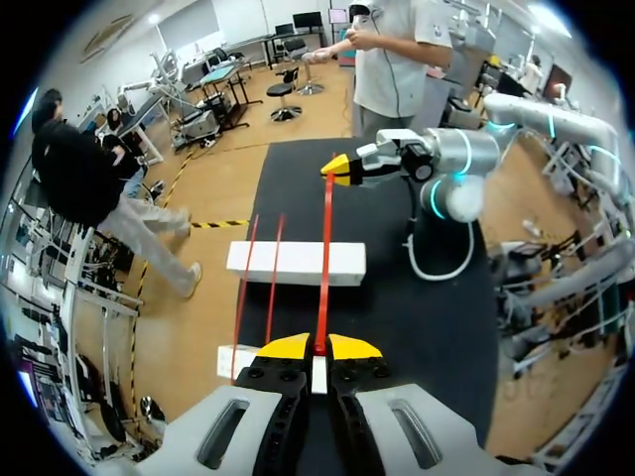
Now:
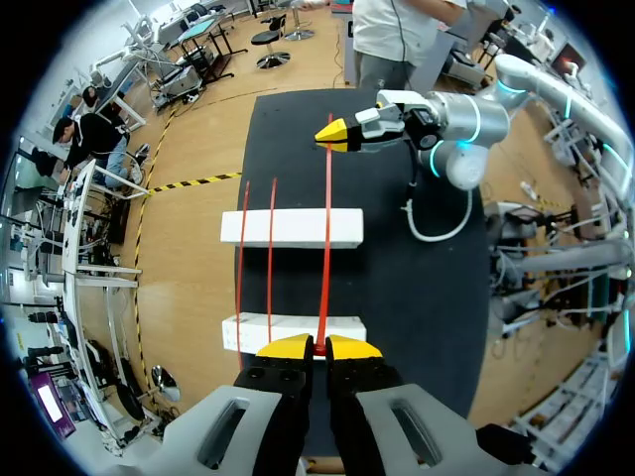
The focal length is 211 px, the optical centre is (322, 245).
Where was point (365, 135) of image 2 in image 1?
[365, 167]
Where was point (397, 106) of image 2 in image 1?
[393, 142]
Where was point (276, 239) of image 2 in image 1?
[280, 269]
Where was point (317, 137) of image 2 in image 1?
[322, 171]
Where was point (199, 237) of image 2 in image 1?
[205, 278]
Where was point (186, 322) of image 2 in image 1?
[182, 360]
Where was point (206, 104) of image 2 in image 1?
[222, 151]
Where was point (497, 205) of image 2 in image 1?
[501, 246]
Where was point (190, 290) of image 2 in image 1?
[191, 329]
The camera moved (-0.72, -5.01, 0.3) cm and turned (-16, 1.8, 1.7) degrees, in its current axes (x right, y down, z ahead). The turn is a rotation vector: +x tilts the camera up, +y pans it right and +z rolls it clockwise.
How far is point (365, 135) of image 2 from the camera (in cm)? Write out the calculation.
Match in image 1: (365, 167)
Lens distortion: too large to triangulate
Depth by eye: about 26.3 cm
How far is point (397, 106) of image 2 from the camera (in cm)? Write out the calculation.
Match in image 1: (393, 142)
Lens distortion: too large to triangulate
Depth by eye: about 25.0 cm
